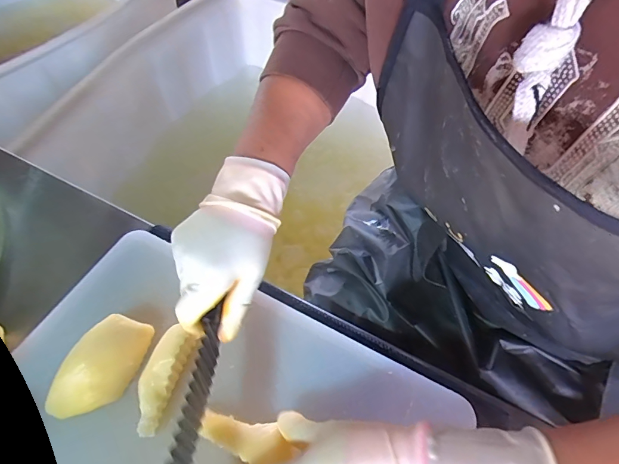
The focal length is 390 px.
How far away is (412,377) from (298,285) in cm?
55.4

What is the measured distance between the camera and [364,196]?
1.759 ft

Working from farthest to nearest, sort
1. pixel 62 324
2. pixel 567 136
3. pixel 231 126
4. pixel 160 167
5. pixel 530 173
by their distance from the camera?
pixel 231 126
pixel 160 167
pixel 62 324
pixel 567 136
pixel 530 173

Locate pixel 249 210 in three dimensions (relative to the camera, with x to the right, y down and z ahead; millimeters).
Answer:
(-47, -17, 301)

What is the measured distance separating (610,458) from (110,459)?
13.28 inches

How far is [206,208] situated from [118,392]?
0.172 meters

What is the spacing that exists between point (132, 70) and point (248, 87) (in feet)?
1.207

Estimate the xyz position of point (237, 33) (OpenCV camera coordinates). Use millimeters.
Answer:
(-198, -542, 1057)

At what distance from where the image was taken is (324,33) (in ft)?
1.079

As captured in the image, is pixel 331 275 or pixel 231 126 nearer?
pixel 331 275

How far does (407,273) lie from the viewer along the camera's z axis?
423 mm

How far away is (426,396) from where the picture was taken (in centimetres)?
34.4

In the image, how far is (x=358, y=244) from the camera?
0.465 meters

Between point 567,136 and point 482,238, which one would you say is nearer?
point 567,136

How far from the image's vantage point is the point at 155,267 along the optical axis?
1.304 ft

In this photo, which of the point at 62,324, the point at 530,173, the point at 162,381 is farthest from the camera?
the point at 62,324

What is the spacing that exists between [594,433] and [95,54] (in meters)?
1.130

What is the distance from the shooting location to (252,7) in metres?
1.058

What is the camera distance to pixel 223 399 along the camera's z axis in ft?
1.089

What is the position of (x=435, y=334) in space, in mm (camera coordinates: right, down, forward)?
(132, 107, 405)

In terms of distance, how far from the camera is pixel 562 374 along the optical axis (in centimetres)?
37.1

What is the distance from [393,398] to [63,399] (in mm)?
273

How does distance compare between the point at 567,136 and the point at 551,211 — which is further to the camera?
the point at 567,136
